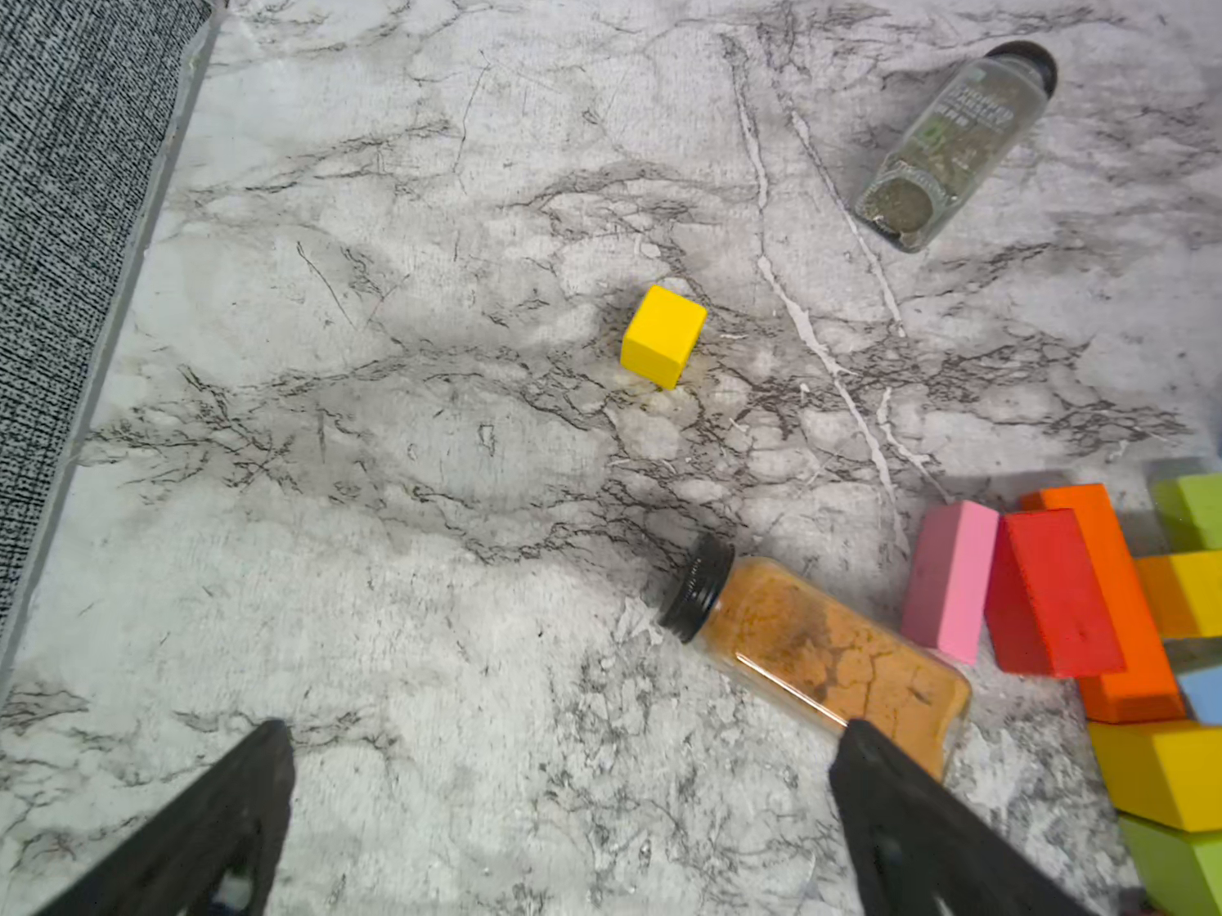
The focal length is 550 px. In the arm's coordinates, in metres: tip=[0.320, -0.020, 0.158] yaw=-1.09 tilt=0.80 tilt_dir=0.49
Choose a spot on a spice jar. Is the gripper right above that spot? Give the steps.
Spice jar: pixel (783, 638)
Spot straight below the gripper: (556, 681)
Offset right in the picture ≈ 0.082 m
Offset up in the picture ≈ 0.017 m
Picture right, in the arm's axes = (cos(yaw), sin(yaw)) = (cos(-1.09), sin(-1.09)) = (0.462, -0.887)
Picture up, in the arm's axes = (-sin(yaw), cos(yaw)) = (0.887, 0.462)
Move = offset right · picture right + offset up · picture up = 0.082 · (0.462, -0.887) + 0.017 · (0.887, 0.462) = (0.053, -0.065) m
Goal = tip + move = (0.320, -0.020) + (0.053, -0.065) = (0.373, -0.085) m
Length of the move = √(0.053² + (-0.065)²) = 0.084 m
Lined up (within 0.02 m)? 0.084 ≥ 0.02, so no
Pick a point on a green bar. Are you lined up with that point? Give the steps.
Green bar: pixel (1203, 505)
Spot straight below the gripper: (556, 681)
Offset right in the picture ≈ 0.274 m
Offset up in the picture ≈ 0.067 m
Picture right, in the arm's axes = (cos(yaw), sin(yaw)) = (cos(-1.09), sin(-1.09)) = (0.462, -0.887)
Picture up, in the arm's axes = (-sin(yaw), cos(yaw)) = (0.887, 0.462)
Move = offset right · picture right + offset up · picture up = 0.274 · (0.462, -0.887) + 0.067 · (0.887, 0.462) = (0.186, -0.212) m
Goal = tip + move = (0.320, -0.020) + (0.186, -0.212) = (0.506, -0.232) m
Length of the move = √(0.186² + (-0.212)²) = 0.282 m
Lined up (within 0.02 m)? 0.282 ≥ 0.02, so no
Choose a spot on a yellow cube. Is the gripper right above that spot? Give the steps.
Yellow cube: pixel (669, 321)
Spot straight below the gripper: (556, 681)
Offset right in the picture ≈ 0.052 m
Offset up in the picture ≈ 0.144 m
Picture right, in the arm's axes = (cos(yaw), sin(yaw)) = (cos(-1.09), sin(-1.09)) = (0.462, -0.887)
Picture up, in the arm's axes = (-sin(yaw), cos(yaw)) = (0.887, 0.462)
Move = offset right · picture right + offset up · picture up = 0.052 · (0.462, -0.887) + 0.144 · (0.887, 0.462) = (0.152, 0.020) m
Goal = tip + move = (0.320, -0.020) + (0.152, 0.020) = (0.472, 0.000) m
Length of the move = √(0.152² + 0.020²) = 0.153 m
Lined up (within 0.02 m)? 0.153 ≥ 0.02, so no
